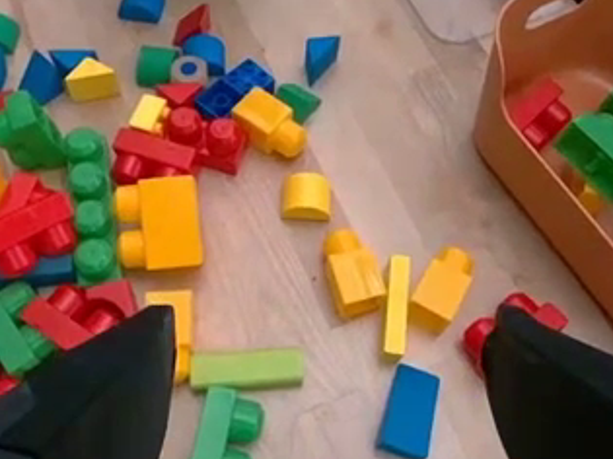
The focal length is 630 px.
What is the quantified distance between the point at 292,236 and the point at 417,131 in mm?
144

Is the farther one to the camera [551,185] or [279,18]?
[279,18]

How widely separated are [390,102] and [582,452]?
1.594 ft

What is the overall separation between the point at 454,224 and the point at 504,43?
0.458 feet

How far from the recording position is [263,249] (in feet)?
1.56

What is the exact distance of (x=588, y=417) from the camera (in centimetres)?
7.8

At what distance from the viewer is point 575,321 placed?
1.532ft

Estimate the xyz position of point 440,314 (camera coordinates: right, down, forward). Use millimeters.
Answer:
(90, 57, 433)

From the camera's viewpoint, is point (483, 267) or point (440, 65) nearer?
point (483, 267)

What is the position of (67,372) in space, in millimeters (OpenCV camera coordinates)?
(-29, 17, 75)

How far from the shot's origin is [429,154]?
0.52 meters

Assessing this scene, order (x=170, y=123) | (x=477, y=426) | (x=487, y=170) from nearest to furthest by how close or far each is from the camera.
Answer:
1. (x=477, y=426)
2. (x=170, y=123)
3. (x=487, y=170)

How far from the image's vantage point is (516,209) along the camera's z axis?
0.51m

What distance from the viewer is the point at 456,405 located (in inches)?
17.19

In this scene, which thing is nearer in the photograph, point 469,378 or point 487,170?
point 469,378

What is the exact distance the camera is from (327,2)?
1.933 ft

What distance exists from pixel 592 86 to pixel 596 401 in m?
0.54

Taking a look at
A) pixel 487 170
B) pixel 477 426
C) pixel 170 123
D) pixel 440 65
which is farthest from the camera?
pixel 440 65

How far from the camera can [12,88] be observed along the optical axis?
1.727 feet

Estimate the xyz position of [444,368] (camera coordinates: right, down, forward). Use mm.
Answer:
(96, 97, 447)

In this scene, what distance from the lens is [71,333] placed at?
41.0 centimetres

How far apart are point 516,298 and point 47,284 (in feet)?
1.08

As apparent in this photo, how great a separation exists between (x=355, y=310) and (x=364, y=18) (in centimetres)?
28.8
